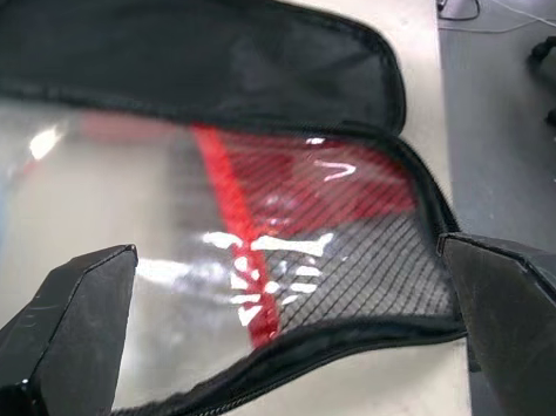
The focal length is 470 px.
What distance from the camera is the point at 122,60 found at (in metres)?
0.25

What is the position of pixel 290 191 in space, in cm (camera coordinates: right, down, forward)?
(0.5, -0.7, 20.0)

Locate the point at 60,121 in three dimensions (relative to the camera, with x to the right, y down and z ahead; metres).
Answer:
(-0.104, -0.041, 0.213)

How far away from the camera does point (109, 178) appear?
0.20 metres

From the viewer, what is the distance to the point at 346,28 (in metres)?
0.30

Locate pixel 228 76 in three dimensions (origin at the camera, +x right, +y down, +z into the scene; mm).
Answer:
(-28, -73, 255)

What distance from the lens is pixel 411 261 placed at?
0.20 meters

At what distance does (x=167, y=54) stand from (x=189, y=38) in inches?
0.82

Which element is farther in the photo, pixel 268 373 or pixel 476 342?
pixel 268 373

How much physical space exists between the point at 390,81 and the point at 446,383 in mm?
174

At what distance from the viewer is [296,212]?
19.1 cm

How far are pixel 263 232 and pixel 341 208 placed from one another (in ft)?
0.15

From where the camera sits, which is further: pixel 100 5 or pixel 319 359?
pixel 100 5

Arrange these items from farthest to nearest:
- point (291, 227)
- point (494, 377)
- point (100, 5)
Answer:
point (100, 5) → point (291, 227) → point (494, 377)

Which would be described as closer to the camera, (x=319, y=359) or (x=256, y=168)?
(x=319, y=359)

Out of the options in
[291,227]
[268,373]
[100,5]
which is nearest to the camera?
[268,373]

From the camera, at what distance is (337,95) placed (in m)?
0.26

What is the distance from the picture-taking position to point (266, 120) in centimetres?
23.7

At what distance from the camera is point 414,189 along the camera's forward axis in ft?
0.76

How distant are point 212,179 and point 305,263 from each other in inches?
1.99

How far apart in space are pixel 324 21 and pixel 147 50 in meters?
0.12

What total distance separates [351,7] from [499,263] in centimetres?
28.5

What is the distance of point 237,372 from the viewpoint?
0.414 feet
